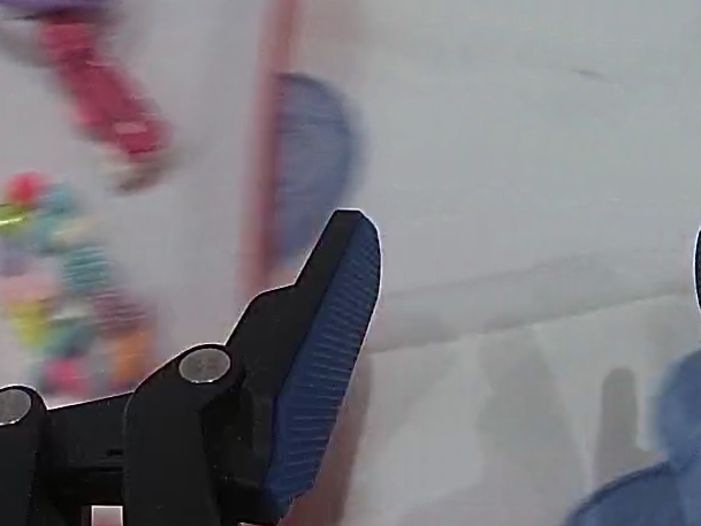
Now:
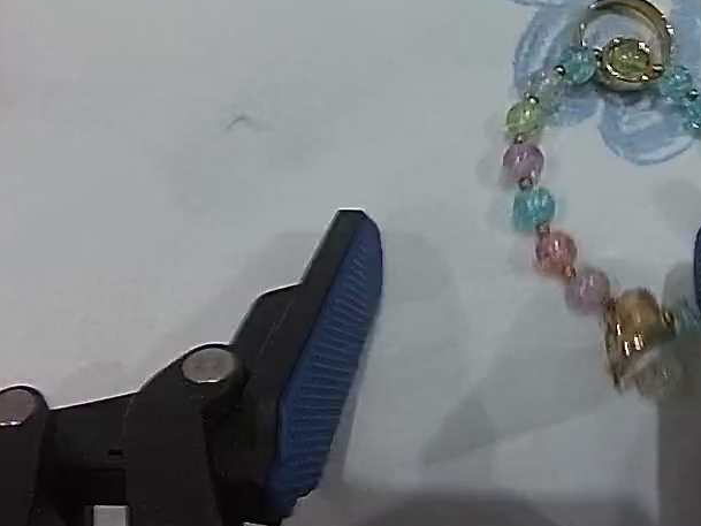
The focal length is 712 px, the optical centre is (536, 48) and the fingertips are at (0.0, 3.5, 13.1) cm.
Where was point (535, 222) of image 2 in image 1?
out of view
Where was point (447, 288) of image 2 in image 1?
out of view
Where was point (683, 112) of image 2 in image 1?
out of view
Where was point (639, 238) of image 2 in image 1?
out of view
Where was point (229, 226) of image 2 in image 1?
[584, 139]
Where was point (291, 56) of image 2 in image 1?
[609, 39]
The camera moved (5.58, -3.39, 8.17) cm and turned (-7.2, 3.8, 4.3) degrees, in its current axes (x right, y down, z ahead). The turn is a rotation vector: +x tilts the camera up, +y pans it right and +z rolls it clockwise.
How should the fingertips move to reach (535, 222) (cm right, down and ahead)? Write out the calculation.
Same point in image 1: out of view, so can't triangulate
Depth ≈ 13.4 cm
Right of the camera = (x - centre x) * depth / focal length = (535 - 536) * 13.4 / 712 = 0.0 cm
Down from the camera = (y - centre y) * depth / focal length = (222 - 48) * 13.4 / 712 = 3.3 cm
From the fingertips = (right, down, depth) - fingertips = (0.0, 3.3, 13.4) - (0.0, 3.5, 13.1) = (0.0, -0.2, 0.3) cm
Between the fingers? yes
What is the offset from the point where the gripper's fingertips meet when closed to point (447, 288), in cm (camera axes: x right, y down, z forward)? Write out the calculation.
Same point in image 1: out of view, so can't triangulate
Depth ≈ 12.4 cm
Right of the camera ≈ -1.6 cm
Down from the camera ≈ 4.4 cm
From the fingertips = (right, down, depth) - fingertips = (-1.6, 4.4, 12.4) - (0.0, 3.5, 13.1) = (-1.6, 0.9, -0.7) cm
Between the fingers? yes
